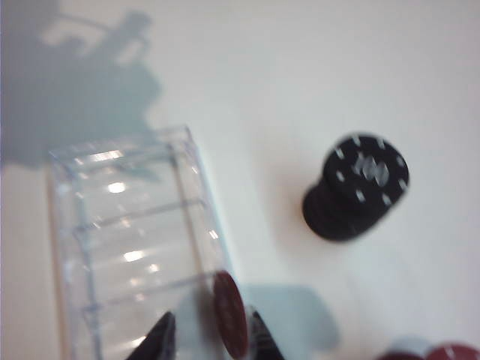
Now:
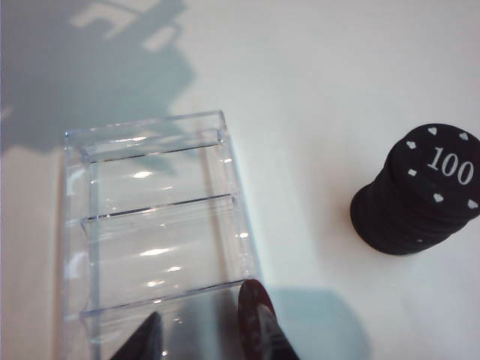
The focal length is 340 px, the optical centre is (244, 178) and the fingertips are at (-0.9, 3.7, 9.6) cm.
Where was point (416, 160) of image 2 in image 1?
[344, 168]
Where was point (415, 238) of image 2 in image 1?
[350, 230]
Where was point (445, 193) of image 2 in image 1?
[367, 194]
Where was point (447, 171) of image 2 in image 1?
[368, 176]
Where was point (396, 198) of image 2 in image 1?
[332, 199]
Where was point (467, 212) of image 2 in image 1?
[384, 207]
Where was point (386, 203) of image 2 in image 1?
[325, 203]
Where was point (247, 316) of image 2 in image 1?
[220, 301]
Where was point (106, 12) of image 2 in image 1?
[75, 28]
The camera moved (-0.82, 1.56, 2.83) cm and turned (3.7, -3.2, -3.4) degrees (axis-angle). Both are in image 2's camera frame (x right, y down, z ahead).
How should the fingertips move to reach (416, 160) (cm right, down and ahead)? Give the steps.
Match in image 1: (344, 168)
Lens distortion: small
Without the rotation = (344, 168) rotated by (-3.7, 3.2, 3.4) degrees = (365, 197)
Disparity in x = 365 - 416 = -51 px
Pixels from centre = 365 - 244 = 121 px
Depth = (focal length × move right - pixels from centre × move ahead) / disparity = (340 × (-0.82) - 121 × 2.83) / (-51) = (-278.8 - 342.43) / (-51) = -621.23 / (-51) = 12.2 cm
Right of the camera = (x - centre x) × depth / focal length = (416 - 244) × 12.2 / 340 = 6.2 cm
Down from the camera = (y - centre y) × depth / focal length = (160 - 178) × 12.2 / 340 = -0.6 cm
From the fingertips = (right, down, depth) - fingertips = (6.2, -0.6, 12.2) - (-0.9, 3.7, 9.6) = (7.1, -4.3, 2.6) cm
Would closing now pinch that exact spot? no
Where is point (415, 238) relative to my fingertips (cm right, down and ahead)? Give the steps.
Match in image 1: (350, 230)
Lens distortion: small
Without the rotation = (350, 230) rotated by (-3.7, 3.2, 3.4) degrees = (369, 261)
Disparity in x = 369 - 415 = -46 px
Pixels from centre = 369 - 244 = 125 px
Depth = (focal length × move right - pixels from centre × move ahead) / disparity = (340 × (-0.82) - 125 × 2.83) / (-46) = (-278.8 - 353.75) / (-46) = -632.55 / (-46) = 13.8 cm
Right of the camera = (x - centre x) × depth / focal length = (415 - 244) × 13.8 / 340 = 6.9 cm
Down from the camera = (y - centre y) × depth / focal length = (238 - 178) × 13.8 / 340 = 2.4 cm
From the fingertips = (right, down, depth) - fingertips = (6.9, 2.4, 13.8) - (-0.9, 3.7, 9.6) = (7.8, -1.3, 4.2) cm
Would closing now pinch that exact spot? no
